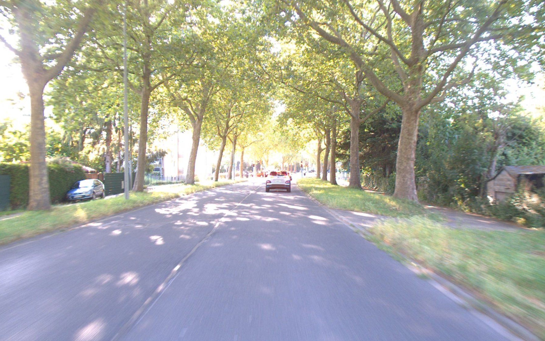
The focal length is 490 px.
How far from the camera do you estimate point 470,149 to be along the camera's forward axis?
28.3 metres

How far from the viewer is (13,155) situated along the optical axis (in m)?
29.5

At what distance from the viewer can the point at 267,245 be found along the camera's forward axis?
10493 millimetres

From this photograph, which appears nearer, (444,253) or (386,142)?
(444,253)

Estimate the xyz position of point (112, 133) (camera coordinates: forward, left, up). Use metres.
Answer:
(46.21, 14.90, 3.30)

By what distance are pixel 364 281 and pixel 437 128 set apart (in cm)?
3047

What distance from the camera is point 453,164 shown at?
27.8 metres

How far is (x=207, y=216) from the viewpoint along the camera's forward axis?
17.8 meters

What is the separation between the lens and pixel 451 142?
3369 centimetres

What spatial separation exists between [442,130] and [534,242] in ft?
83.3

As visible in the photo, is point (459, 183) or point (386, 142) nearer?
point (459, 183)

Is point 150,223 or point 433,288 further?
point 150,223

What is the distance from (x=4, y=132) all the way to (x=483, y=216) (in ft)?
86.9

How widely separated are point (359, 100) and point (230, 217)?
1098 inches

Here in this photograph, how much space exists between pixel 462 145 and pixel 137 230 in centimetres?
2206

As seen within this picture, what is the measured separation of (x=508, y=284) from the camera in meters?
6.12

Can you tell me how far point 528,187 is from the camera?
22.2m

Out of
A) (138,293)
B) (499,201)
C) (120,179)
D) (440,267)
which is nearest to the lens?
(138,293)

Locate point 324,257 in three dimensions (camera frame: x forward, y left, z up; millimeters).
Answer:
(9082, -953, -1510)

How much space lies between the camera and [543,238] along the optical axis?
33.2 ft

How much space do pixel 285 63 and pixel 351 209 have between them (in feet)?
56.0

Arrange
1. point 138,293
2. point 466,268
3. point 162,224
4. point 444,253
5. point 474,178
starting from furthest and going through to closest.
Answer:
point 474,178 → point 162,224 → point 444,253 → point 466,268 → point 138,293

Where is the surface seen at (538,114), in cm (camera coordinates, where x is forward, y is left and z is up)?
(2707, -1464, 295)
